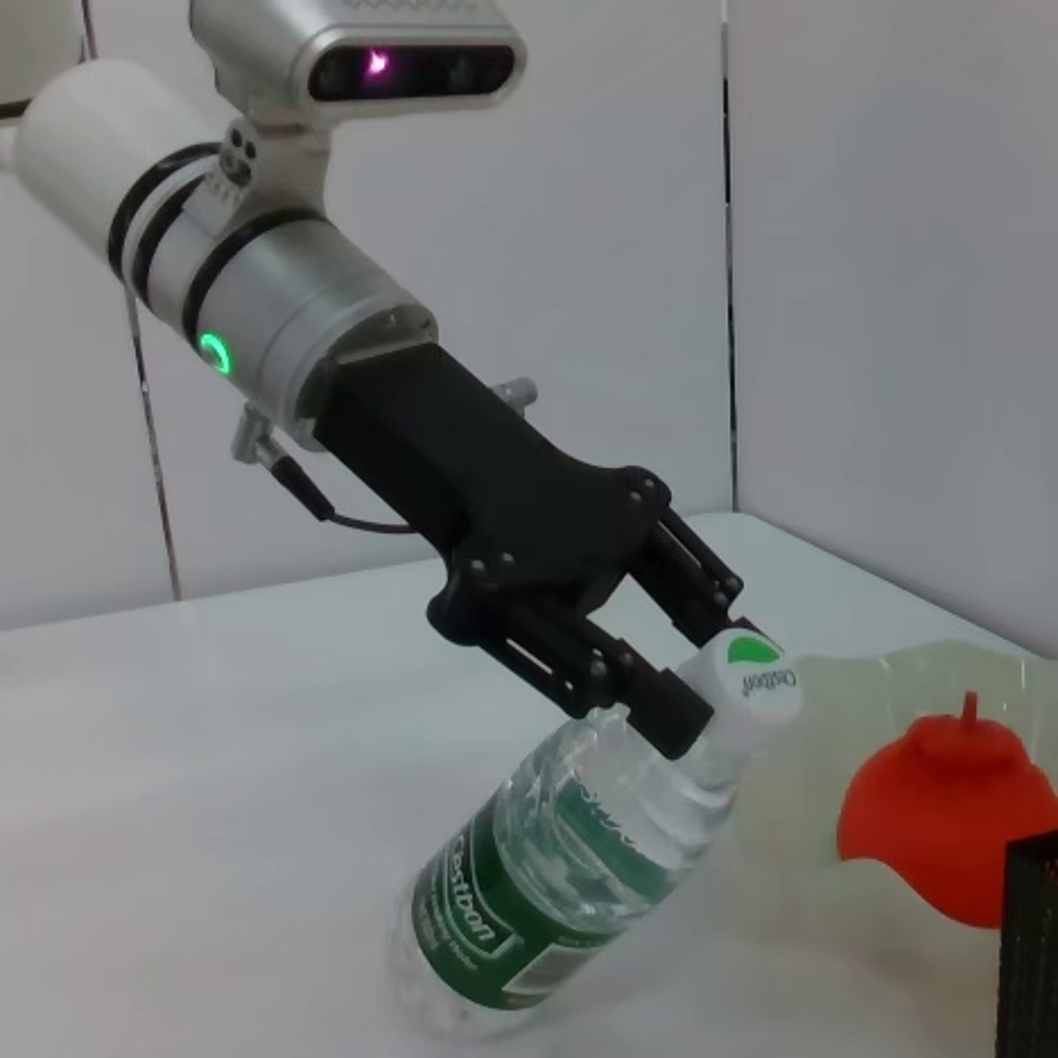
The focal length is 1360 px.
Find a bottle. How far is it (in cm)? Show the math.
Location: (602, 824)
Edge pixels: (525, 764), (661, 899)
Span in pixels = sqrt((661 - 525)^2 + (899 - 764)^2) = 192 px
Physical span ≈ 5.8 cm
Depth = focal length * physical span / span in pixels = 1360 * 5.8 / 192 = 41.1 cm
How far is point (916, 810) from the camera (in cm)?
49.6
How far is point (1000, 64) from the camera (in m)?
0.721
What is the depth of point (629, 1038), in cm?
45.3
